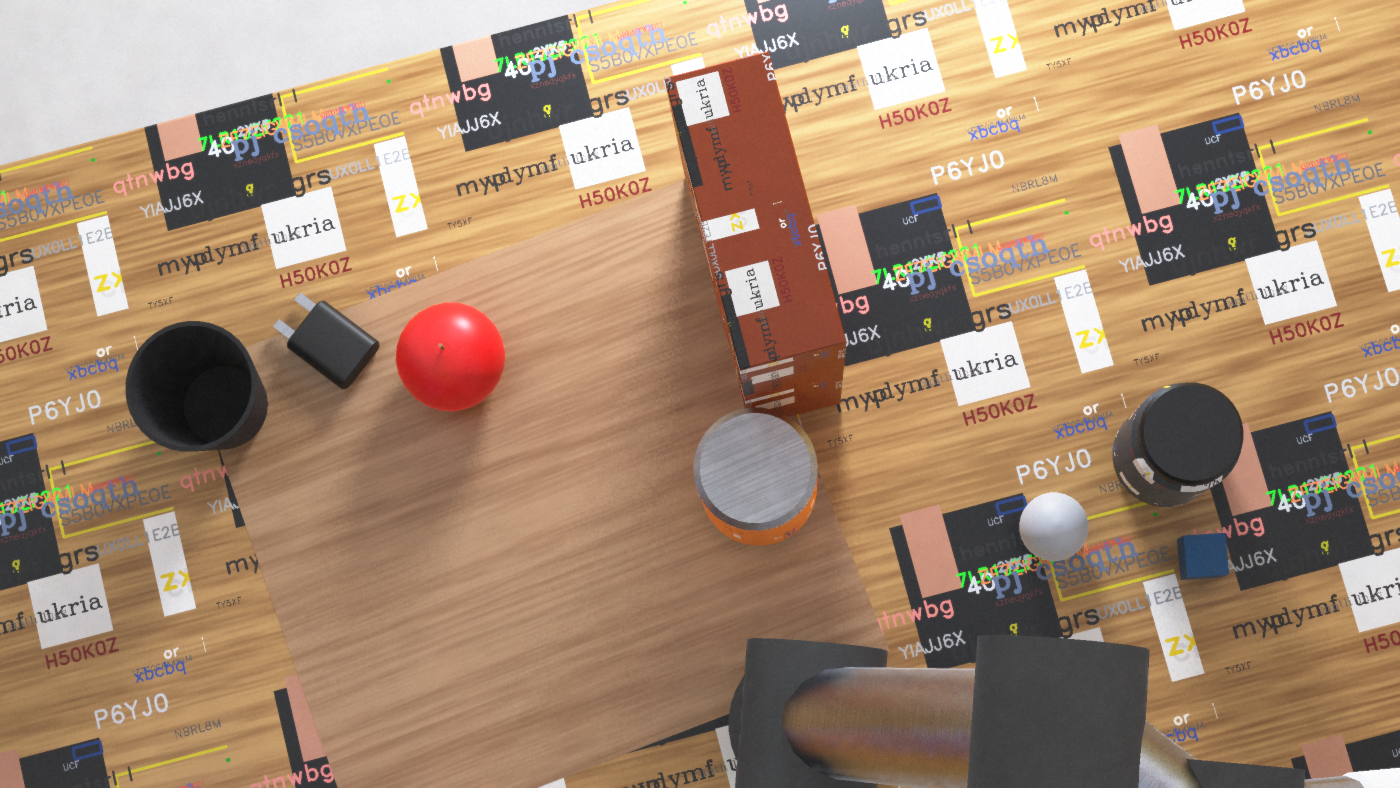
<question>Please tell me the depth of the box @ column 758, row 235 as seen from the camera. Use meters.</question>
<answer>It's about 1.28 m away.</answer>
<question>Please tell me the depth of the jar @ column 1178, row 444 as seen from the camera. Use meters.</question>
<answer>It's about 1.37 m away.</answer>
<question>Please tell me the depth of the surface at column 1120, row 747 as seen from the camera. Use meters.</question>
<answer>It's about 1.02 m away.</answer>
<question>Please tell me the depth of the ball @ column 1053, row 526 as seen from the camera. Use meters.</question>
<answer>It's about 1.44 m away.</answer>
